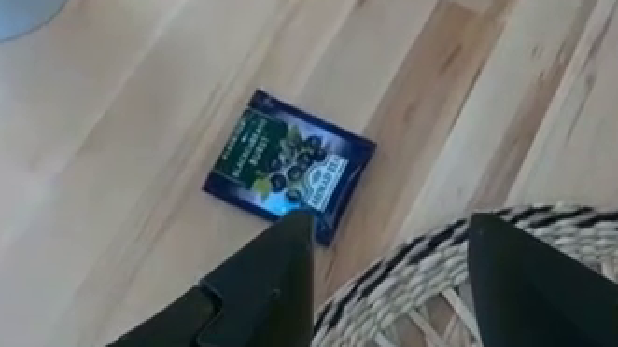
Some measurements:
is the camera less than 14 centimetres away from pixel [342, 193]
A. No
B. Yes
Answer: A. No
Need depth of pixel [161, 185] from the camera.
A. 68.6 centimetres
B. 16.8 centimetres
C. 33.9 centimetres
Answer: C. 33.9 centimetres
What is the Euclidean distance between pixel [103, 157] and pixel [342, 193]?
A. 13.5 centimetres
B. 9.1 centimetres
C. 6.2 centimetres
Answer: A. 13.5 centimetres
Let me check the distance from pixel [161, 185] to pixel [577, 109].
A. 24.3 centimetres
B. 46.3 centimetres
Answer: A. 24.3 centimetres
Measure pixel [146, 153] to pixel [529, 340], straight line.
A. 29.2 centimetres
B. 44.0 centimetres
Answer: A. 29.2 centimetres
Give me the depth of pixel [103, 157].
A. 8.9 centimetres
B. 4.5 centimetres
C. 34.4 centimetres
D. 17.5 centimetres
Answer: C. 34.4 centimetres
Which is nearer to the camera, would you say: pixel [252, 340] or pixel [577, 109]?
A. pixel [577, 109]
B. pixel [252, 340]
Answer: B. pixel [252, 340]
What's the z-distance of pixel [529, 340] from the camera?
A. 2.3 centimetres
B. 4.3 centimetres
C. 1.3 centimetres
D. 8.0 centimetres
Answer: D. 8.0 centimetres
